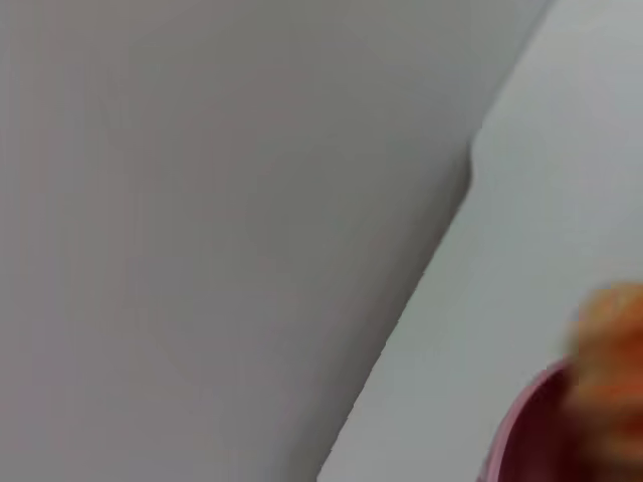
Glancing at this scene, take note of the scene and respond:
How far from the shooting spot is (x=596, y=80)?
45.3 centimetres

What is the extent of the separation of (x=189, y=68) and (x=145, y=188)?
6.7 cm

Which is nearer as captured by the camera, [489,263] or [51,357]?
[51,357]

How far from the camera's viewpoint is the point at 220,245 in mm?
358

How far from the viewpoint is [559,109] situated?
45.9 centimetres

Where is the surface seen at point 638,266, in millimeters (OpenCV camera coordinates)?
(186, 13, 355)

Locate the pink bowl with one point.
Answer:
(522, 433)

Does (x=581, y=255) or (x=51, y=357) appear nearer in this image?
(x=51, y=357)

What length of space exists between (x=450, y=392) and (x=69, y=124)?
269 millimetres

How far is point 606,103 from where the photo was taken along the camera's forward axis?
435mm

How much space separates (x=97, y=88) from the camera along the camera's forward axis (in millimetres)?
294

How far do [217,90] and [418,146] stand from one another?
17.5cm

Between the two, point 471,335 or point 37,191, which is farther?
point 471,335

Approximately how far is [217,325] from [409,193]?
0.180m

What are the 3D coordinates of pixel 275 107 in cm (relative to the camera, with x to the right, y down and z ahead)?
(-2.3, -8.1, 36.4)

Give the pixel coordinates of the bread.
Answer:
(612,351)

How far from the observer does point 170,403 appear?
359 millimetres

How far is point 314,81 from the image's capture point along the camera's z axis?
379 millimetres

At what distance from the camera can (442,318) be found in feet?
1.379
